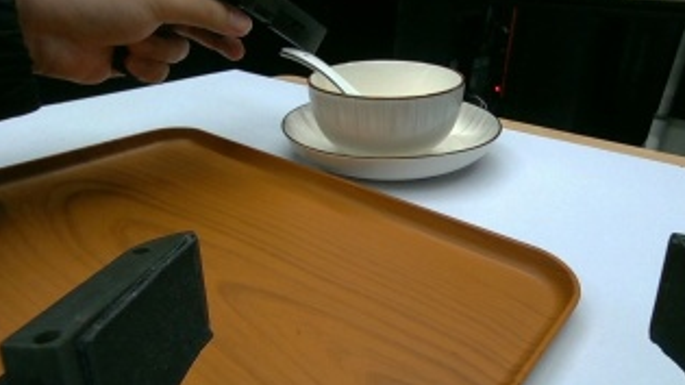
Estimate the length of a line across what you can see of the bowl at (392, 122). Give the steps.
True size ≈ 10.6 cm
Opposite edges: (312, 108), (459, 108)
Size in pixels = 459 - 312 = 147 px
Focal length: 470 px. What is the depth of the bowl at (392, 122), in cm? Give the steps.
Distance = focal length * true size / size in pixels = 470 * 10.6 / 147 = 33.9 cm
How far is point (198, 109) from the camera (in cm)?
51.0
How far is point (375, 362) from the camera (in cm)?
19.7
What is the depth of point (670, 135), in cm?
155.6
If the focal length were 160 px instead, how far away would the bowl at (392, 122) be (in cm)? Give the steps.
Distance = focal length * true size / size in pixels = 160 * 10.6 / 147 = 11.5 cm
